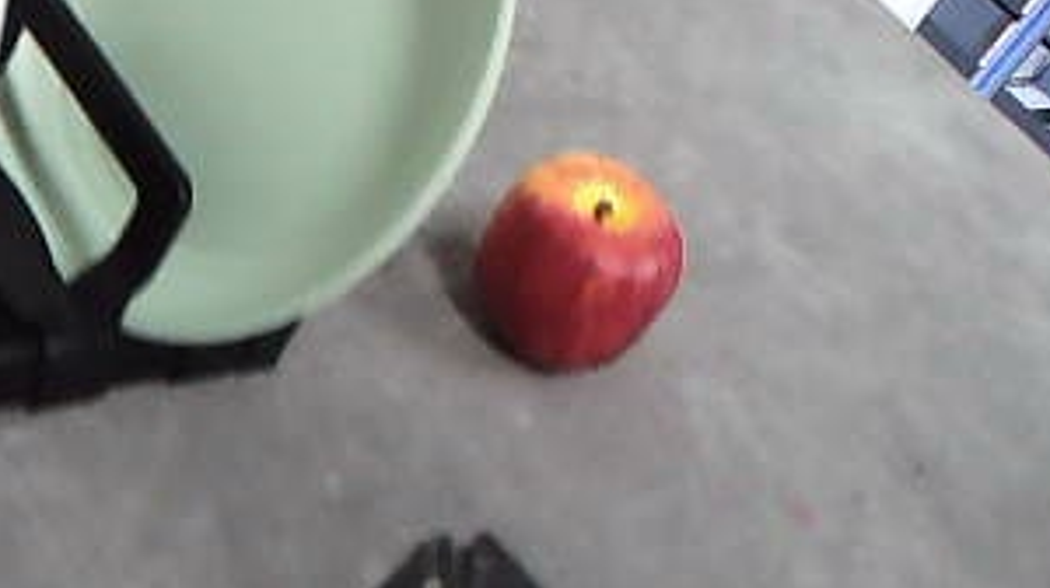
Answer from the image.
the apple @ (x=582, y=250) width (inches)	2.7
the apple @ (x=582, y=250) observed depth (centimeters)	55.5
